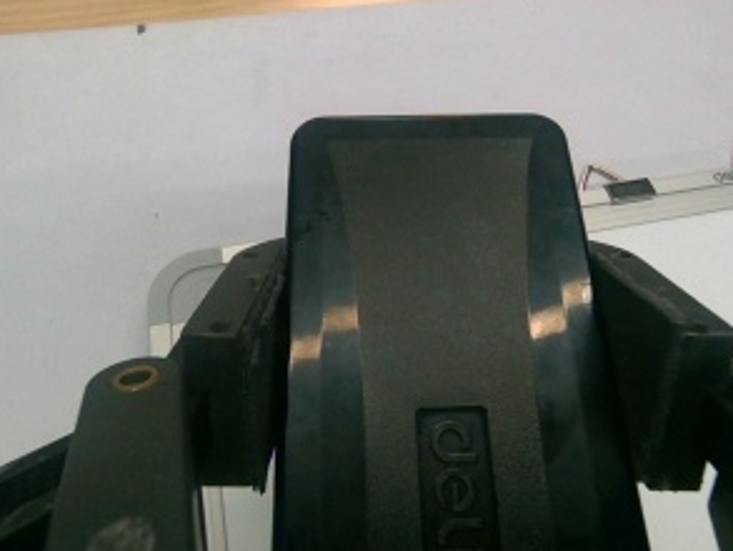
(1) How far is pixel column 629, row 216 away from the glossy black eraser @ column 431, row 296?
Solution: Approximately 6 inches.
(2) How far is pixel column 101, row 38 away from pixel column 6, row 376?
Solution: Approximately 6 inches.
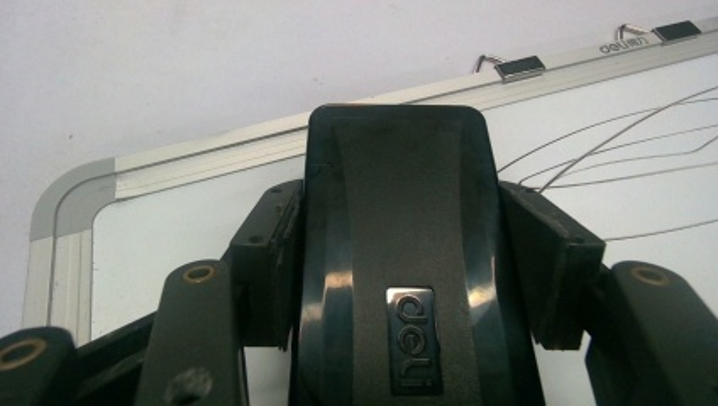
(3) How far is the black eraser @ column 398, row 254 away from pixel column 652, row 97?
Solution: Approximately 5 inches.
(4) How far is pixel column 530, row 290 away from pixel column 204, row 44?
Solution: Approximately 7 inches.
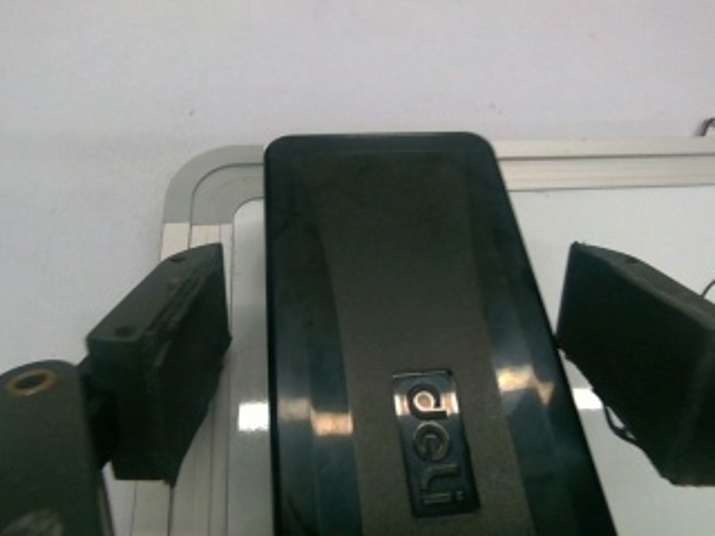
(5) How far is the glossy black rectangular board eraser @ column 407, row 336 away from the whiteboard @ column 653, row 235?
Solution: Approximately 4 inches.
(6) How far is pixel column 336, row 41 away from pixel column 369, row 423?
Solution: Approximately 6 inches.
